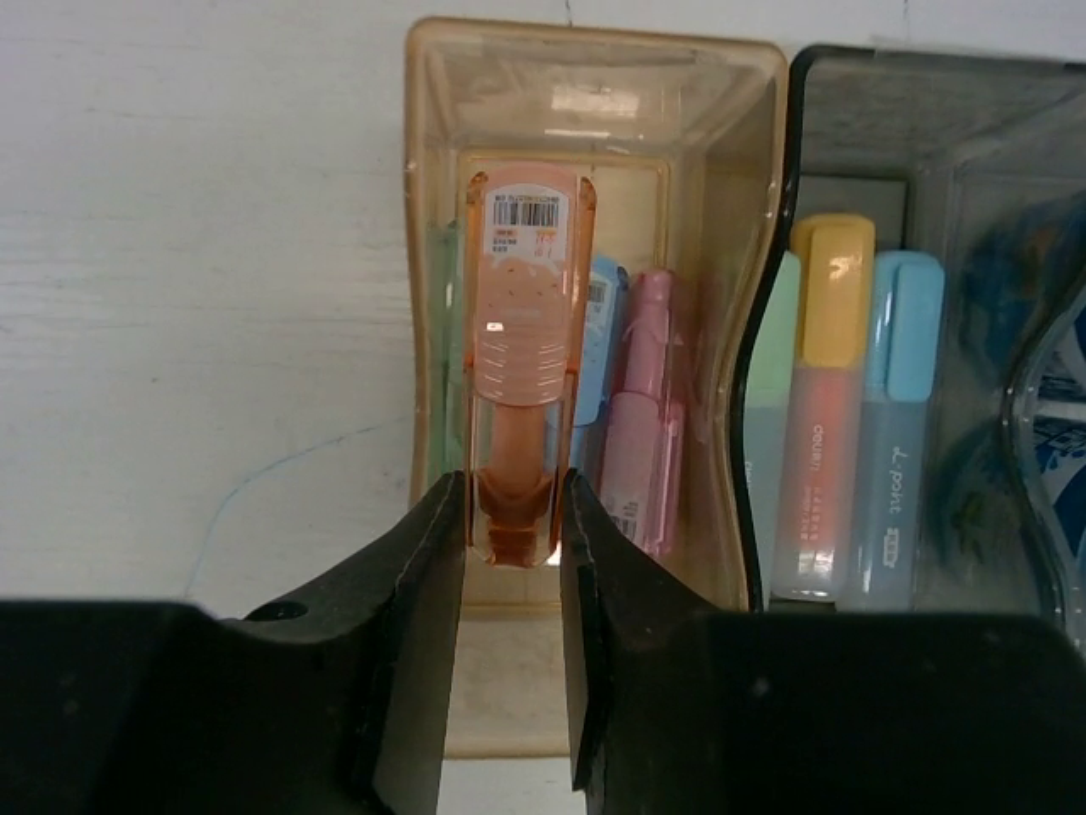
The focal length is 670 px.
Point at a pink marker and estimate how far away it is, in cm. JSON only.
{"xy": [642, 449], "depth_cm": 19.0}
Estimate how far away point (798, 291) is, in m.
0.190
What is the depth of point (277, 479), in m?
0.203
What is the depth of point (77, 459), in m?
0.197
